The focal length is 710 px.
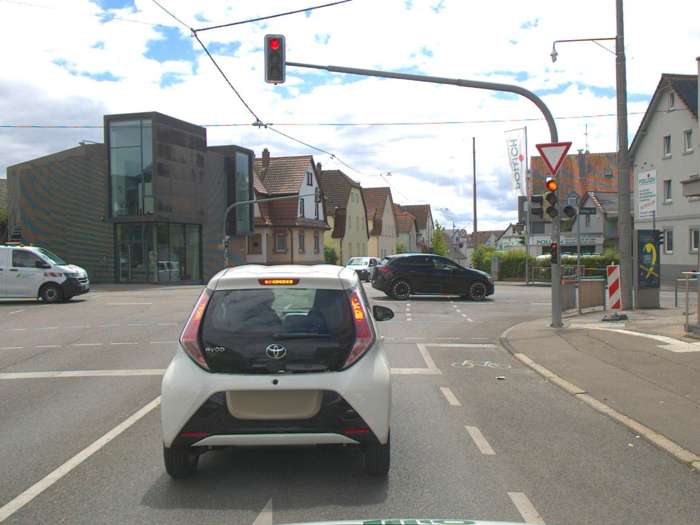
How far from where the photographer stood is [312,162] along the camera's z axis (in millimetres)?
66174

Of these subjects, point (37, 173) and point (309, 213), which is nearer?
point (37, 173)

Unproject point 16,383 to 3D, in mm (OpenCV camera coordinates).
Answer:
(-4343, 1501, 9435)

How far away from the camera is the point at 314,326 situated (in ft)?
16.3

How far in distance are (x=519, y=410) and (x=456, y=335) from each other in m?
7.28

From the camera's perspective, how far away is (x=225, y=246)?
4765cm

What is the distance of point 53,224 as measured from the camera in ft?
154

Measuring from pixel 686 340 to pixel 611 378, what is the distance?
3.74 meters

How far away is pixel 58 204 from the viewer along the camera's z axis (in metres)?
46.8

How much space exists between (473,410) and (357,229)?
72868mm

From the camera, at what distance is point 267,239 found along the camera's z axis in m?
61.9

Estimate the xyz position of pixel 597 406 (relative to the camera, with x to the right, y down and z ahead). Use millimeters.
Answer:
(2688, 1491, 7576)

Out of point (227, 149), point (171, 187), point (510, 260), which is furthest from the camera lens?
point (227, 149)

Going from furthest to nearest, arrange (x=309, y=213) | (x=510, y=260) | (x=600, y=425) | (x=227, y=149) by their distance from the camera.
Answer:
(x=309, y=213) > (x=227, y=149) > (x=510, y=260) > (x=600, y=425)

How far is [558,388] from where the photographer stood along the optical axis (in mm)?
8652

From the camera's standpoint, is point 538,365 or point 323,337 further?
point 538,365

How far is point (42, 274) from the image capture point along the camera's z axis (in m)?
25.1

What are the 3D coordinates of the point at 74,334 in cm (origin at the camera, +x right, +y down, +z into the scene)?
(-607, 150, 1589)

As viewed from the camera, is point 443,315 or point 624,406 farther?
point 443,315

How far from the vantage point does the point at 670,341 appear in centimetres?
1173

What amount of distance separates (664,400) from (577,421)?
1357 millimetres

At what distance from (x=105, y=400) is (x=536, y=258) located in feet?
133

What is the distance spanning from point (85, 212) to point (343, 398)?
43166 millimetres
